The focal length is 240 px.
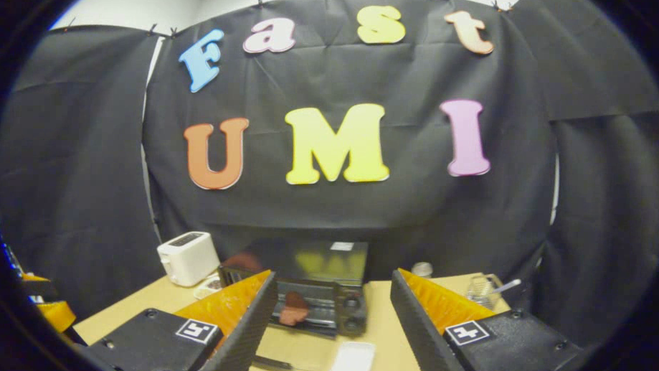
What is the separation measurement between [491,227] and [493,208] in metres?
0.083

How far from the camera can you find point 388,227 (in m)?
0.765

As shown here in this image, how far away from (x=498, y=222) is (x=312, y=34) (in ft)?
3.695

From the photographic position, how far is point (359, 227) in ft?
2.578

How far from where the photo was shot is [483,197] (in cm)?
68.8

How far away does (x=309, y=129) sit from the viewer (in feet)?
2.629

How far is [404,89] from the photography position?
0.729 m

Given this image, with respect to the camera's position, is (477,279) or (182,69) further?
(182,69)

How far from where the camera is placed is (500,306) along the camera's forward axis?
14.97 inches

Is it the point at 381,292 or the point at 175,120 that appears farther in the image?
the point at 175,120

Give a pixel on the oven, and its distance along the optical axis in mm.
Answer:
(331, 266), 444 mm

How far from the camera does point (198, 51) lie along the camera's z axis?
0.735 m

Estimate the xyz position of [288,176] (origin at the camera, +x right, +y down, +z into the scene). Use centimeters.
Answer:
(-14.7, -3.8, 81.4)

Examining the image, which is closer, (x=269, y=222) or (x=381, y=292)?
(x=381, y=292)

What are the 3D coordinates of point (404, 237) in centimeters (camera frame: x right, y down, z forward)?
(26.2, 20.9, 75.8)

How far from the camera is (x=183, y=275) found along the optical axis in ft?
1.970

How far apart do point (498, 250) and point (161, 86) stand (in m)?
1.635

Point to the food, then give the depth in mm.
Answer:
(294,313), 464 mm

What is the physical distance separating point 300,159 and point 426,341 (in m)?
0.777
